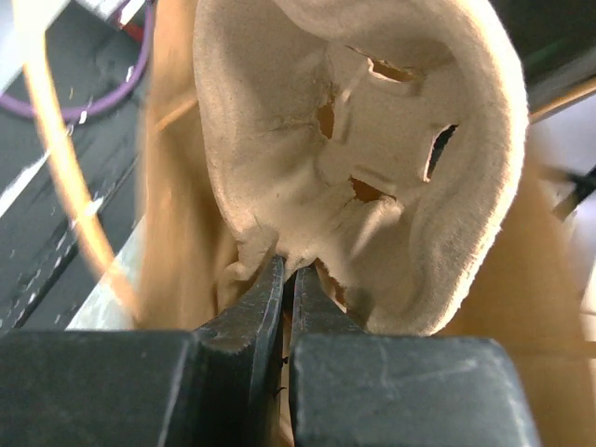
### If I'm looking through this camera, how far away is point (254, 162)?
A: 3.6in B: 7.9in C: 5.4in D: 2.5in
C

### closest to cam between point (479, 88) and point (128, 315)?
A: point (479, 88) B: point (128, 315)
A

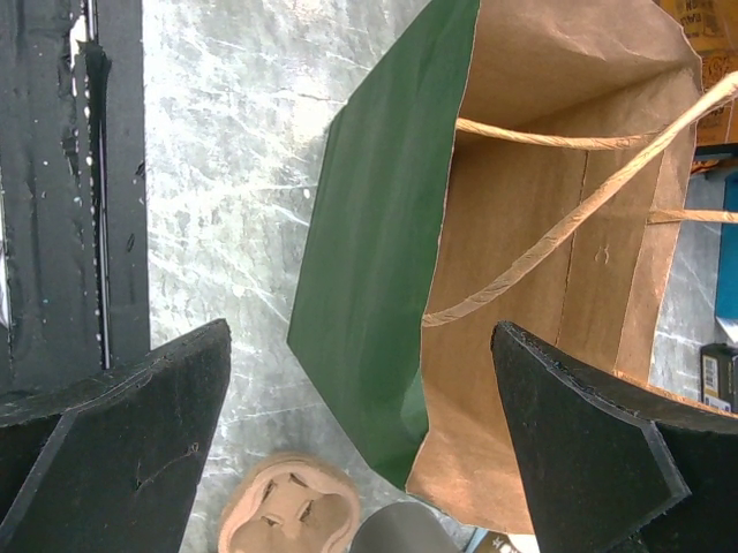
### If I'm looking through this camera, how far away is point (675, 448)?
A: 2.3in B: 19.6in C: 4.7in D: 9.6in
A

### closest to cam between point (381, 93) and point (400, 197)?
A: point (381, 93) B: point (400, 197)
B

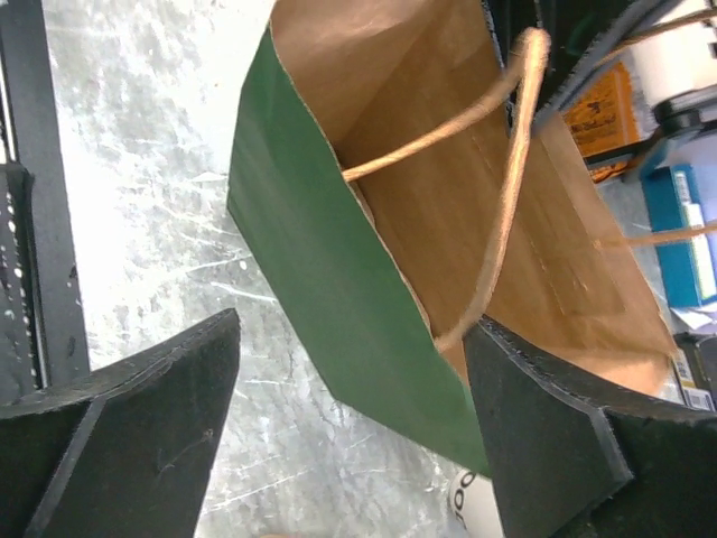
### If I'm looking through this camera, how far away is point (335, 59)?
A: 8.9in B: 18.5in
A

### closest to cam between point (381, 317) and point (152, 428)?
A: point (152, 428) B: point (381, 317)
A

